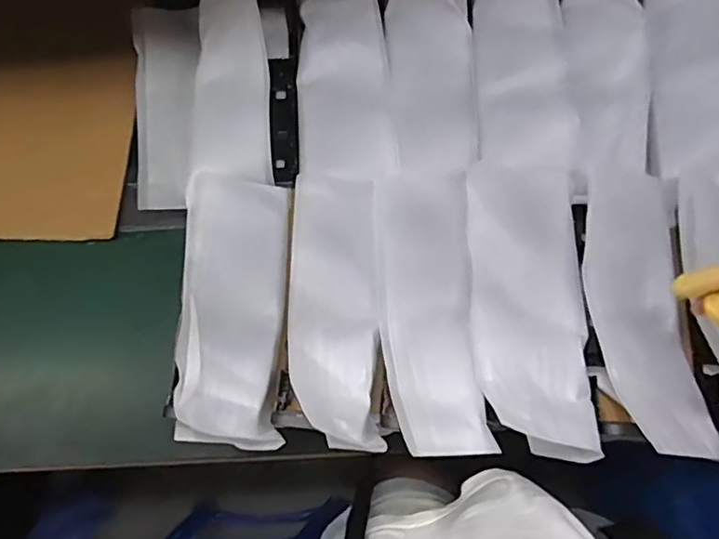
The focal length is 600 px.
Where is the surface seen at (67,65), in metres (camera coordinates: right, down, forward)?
(-0.411, -0.287, 0.815)

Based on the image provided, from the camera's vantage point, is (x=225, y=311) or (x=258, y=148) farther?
(x=258, y=148)

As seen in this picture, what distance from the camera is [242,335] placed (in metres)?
0.519

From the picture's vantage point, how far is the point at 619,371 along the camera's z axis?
1.565 ft

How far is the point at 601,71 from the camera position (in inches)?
23.08

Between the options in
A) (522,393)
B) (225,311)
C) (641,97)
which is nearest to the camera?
(522,393)

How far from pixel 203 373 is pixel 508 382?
246 millimetres

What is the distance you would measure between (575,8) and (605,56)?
5.8cm

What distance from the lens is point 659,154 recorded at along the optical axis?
57.5cm

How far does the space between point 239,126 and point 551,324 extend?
0.347 m

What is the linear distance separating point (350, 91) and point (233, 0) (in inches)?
5.90

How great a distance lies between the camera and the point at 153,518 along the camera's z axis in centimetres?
127.4

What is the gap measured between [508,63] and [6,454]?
0.681 m

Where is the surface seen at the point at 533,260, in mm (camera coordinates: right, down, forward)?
(154, -8, 543)

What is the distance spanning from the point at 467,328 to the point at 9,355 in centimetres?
53.4

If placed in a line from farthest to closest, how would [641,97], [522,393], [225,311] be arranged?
[641,97]
[225,311]
[522,393]

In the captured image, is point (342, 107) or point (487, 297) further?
point (342, 107)

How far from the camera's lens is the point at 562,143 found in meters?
0.569

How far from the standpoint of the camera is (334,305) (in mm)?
528

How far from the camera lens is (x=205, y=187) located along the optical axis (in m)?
0.571

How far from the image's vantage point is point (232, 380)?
1.622 ft

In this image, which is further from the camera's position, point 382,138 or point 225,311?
point 382,138

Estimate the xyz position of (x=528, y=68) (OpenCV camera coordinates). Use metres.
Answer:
(0.163, -0.195, 0.591)
